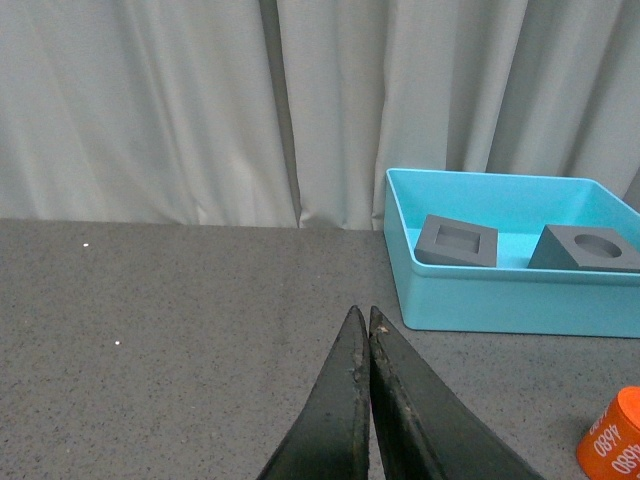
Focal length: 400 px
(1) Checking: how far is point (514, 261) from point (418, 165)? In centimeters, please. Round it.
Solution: Around 20 centimetres.
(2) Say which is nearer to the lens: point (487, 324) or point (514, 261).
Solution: Point (487, 324).
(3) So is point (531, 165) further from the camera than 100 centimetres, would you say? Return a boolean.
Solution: False
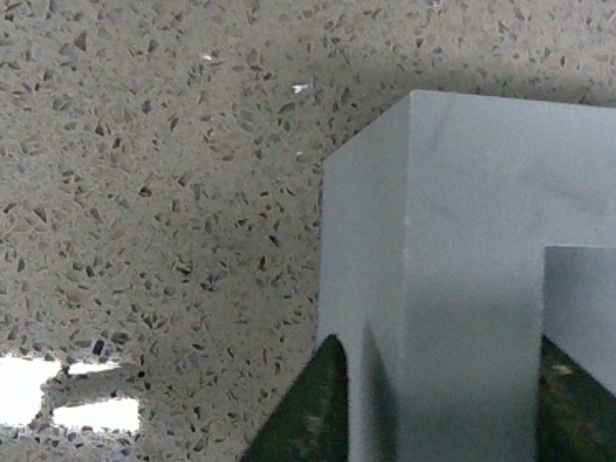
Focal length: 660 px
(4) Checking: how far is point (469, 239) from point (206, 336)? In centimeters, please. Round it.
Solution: Around 9 centimetres.
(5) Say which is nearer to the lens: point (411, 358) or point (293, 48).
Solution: Point (411, 358).
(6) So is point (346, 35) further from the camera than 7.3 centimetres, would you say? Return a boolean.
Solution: True
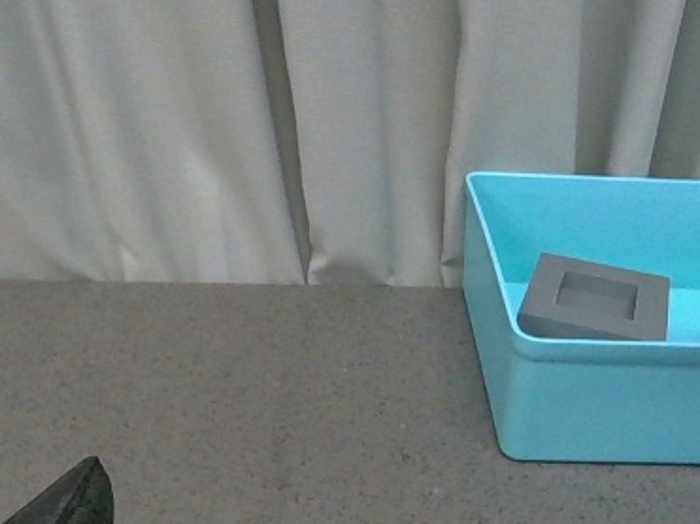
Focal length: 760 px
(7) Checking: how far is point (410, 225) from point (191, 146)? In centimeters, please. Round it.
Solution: Around 19 centimetres.
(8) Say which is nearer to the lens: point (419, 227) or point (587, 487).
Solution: Point (587, 487).
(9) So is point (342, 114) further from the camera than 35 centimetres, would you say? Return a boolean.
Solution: True
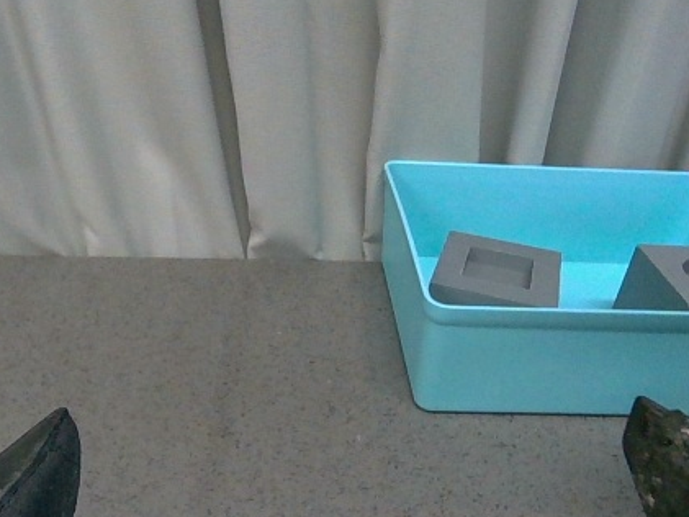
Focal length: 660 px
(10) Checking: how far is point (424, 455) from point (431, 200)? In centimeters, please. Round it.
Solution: Around 28 centimetres.
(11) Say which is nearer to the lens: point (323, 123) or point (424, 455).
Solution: Point (424, 455).
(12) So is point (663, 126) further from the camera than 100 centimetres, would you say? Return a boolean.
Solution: False
